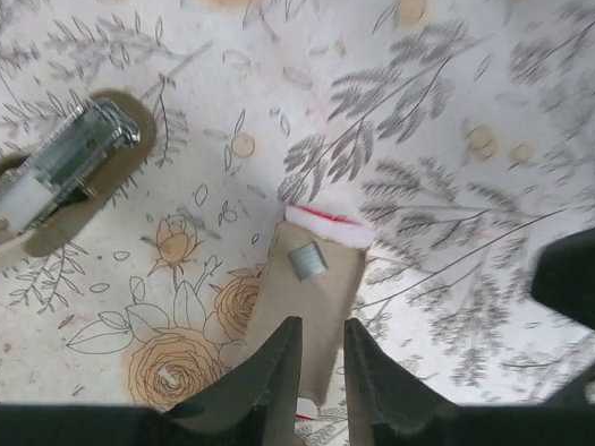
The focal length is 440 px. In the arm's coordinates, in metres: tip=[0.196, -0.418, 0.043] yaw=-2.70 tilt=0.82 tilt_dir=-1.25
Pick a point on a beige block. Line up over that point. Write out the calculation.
Beige block: pixel (304, 300)
Going straight down, the gripper lands at: (311, 312)
Gap right in the picture: about -0.003 m
Gap up in the picture: about 0.005 m
Picture right, in the arm's axes = (cos(yaw), sin(yaw)) = (cos(-2.70), sin(-2.70)) = (-0.904, -0.427)
Picture up, in the arm's axes = (-sin(yaw), cos(yaw)) = (0.427, -0.904)
Move = gap right * picture right + gap up * picture up = -0.003 * (-0.904, -0.427) + 0.005 * (0.427, -0.904) = (0.005, -0.003) m
New position = tip + move = (0.196, -0.418) + (0.005, -0.003) = (0.201, -0.421) m
Distance to move = sqrt(0.005^2 + (-0.003)^2) = 0.006 m
Already lined up (within 0.02 m)? 0.006 < 0.02, so yes
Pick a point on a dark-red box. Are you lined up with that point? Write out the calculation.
Dark-red box: pixel (308, 410)
Going straight down, the gripper lands at: (311, 312)
Gap right in the picture: about -0.002 m
Gap up in the picture: about -0.041 m
Picture right, in the arm's axes = (cos(yaw), sin(yaw)) = (cos(-2.70), sin(-2.70)) = (-0.904, -0.427)
Picture up, in the arm's axes = (-sin(yaw), cos(yaw)) = (0.427, -0.904)
Move = gap right * picture right + gap up * picture up = -0.002 * (-0.904, -0.427) + (-0.041) * (0.427, -0.904) = (-0.016, 0.038) m
New position = tip + move = (0.196, -0.418) + (-0.016, 0.038) = (0.180, -0.380) m
Distance to move = sqrt((-0.016)^2 + 0.038^2) = 0.041 m
Lined up (within 0.02 m)? 0.041 >= 0.02, so no
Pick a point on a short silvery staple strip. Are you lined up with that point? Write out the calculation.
Short silvery staple strip: pixel (306, 259)
Going straight down, the gripper lands at: (311, 312)
Gap right in the picture: about -0.002 m
Gap up in the picture: about 0.021 m
Picture right, in the arm's axes = (cos(yaw), sin(yaw)) = (cos(-2.70), sin(-2.70)) = (-0.904, -0.427)
Picture up, in the arm's axes = (-sin(yaw), cos(yaw)) = (0.427, -0.904)
Move = gap right * picture right + gap up * picture up = -0.002 * (-0.904, -0.427) + 0.021 * (0.427, -0.904) = (0.011, -0.018) m
New position = tip + move = (0.196, -0.418) + (0.011, -0.018) = (0.207, -0.436) m
Distance to move = sqrt(0.011^2 + (-0.018)^2) = 0.021 m
Lined up (within 0.02 m)? 0.021 >= 0.02, so no
